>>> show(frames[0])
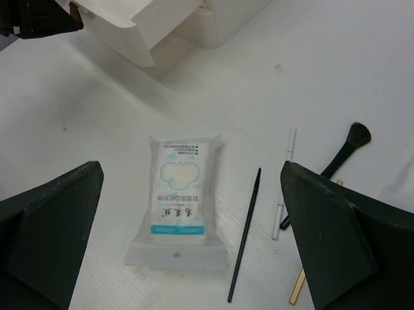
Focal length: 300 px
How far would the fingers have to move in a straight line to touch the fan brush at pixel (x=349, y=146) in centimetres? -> 30.9cm from the fingertips.
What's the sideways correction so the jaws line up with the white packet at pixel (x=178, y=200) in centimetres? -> Roughly 1.3cm to the left for the white packet at pixel (x=178, y=200).
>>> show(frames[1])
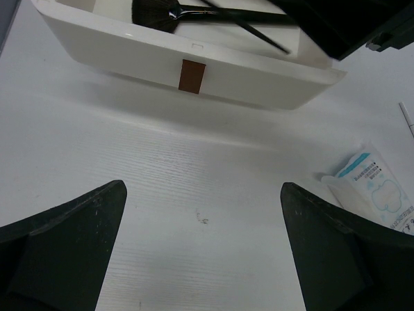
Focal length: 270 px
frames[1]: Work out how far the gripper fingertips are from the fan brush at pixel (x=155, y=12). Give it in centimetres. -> approx 21.4cm
